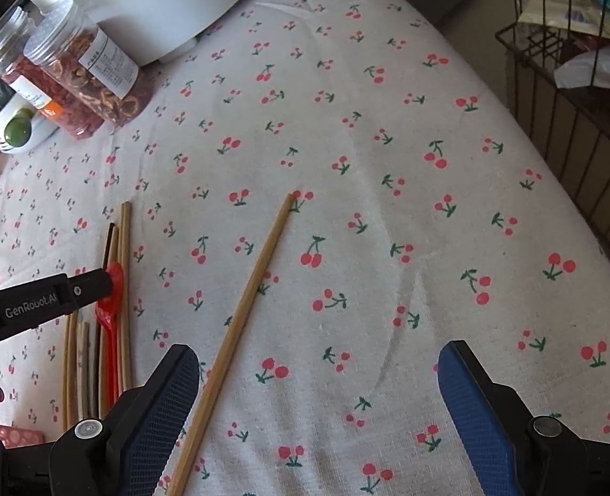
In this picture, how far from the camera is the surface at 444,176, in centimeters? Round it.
Around 19 cm.
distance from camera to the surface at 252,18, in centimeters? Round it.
Around 31 cm.
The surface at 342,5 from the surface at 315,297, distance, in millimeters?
Around 237 mm.
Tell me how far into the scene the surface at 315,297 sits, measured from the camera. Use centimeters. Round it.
Around 20 cm.
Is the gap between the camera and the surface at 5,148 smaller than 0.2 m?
No.
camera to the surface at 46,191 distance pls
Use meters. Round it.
Around 0.33 m.
